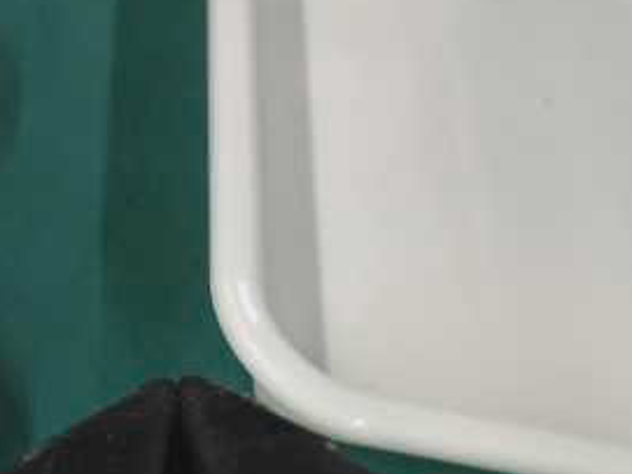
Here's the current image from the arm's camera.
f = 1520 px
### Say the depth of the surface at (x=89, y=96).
36.0 centimeters

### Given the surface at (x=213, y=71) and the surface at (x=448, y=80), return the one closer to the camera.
the surface at (x=213, y=71)

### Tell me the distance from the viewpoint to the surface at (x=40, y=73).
35.8 centimeters

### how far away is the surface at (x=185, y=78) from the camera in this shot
37.6 centimeters

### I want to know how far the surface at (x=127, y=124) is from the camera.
35.8 centimeters

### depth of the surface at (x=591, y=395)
36.5 centimeters

